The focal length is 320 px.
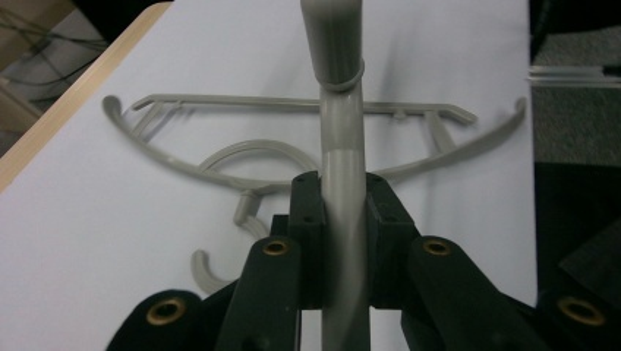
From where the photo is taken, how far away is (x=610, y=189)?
30.7cm

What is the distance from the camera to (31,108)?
133.0 centimetres

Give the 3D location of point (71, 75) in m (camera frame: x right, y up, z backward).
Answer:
(-1.261, 0.527, -1.664)

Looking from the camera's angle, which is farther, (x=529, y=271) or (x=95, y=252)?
(x=95, y=252)

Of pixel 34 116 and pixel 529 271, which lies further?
pixel 34 116

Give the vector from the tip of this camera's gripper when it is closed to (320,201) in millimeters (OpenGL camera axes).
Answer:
(-8, -1, 22)

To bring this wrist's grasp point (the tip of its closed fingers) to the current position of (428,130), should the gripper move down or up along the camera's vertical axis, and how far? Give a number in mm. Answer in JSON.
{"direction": "up", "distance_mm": 44}

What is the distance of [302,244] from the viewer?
0.079 m

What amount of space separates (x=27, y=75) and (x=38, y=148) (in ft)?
5.699

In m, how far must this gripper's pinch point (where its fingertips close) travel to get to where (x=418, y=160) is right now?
0.163

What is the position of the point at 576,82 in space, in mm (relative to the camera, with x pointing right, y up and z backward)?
(887, 306, -1043)

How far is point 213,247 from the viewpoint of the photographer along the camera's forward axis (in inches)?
9.81

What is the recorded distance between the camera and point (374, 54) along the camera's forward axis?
0.335 meters

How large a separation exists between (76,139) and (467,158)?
1.348ft

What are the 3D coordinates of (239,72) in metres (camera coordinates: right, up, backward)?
(-0.081, 0.119, -0.368)

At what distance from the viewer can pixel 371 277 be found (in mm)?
83

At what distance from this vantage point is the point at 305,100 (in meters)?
0.307

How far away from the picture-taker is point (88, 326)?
0.234m

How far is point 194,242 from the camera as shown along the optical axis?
25.6 cm

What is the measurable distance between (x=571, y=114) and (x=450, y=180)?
103.6 cm

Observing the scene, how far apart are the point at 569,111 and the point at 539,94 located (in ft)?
0.346

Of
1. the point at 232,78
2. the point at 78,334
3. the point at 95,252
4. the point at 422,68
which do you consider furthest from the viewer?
the point at 232,78

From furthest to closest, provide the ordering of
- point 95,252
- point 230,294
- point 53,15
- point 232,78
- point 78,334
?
point 53,15 > point 232,78 > point 95,252 > point 78,334 > point 230,294

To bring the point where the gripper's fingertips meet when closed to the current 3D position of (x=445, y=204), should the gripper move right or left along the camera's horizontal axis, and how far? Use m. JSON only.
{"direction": "right", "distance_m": 0.089}

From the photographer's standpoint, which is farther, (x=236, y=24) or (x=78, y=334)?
(x=236, y=24)

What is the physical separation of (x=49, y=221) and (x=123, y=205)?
0.079m

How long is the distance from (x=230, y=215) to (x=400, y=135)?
0.159 metres
